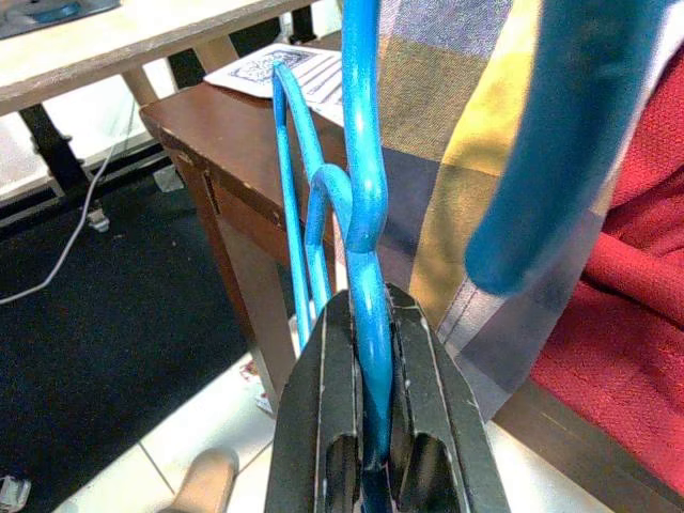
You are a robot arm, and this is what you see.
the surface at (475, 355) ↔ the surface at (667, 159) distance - 9.0cm.
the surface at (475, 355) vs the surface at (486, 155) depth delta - 2.2cm.
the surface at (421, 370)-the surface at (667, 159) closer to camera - The surface at (421, 370).
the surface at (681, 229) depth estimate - 16.3cm.
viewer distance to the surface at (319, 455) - 6.3cm.
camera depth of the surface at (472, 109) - 13.6cm.
